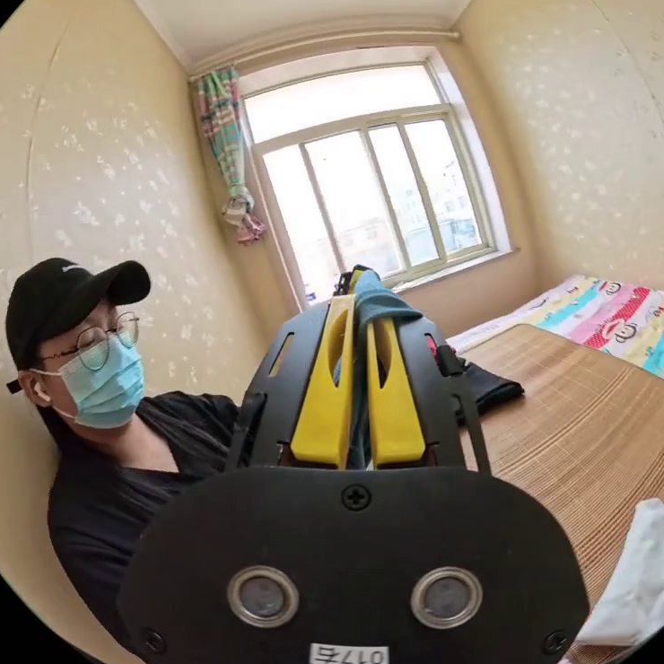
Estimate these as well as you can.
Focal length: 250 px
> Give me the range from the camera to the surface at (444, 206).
187.4 cm
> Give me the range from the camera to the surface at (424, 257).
197.8 cm
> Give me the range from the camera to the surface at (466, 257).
190.2 cm
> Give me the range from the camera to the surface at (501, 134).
143.8 cm
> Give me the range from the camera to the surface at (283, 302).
187.5 cm
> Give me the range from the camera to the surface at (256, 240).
167.4 cm
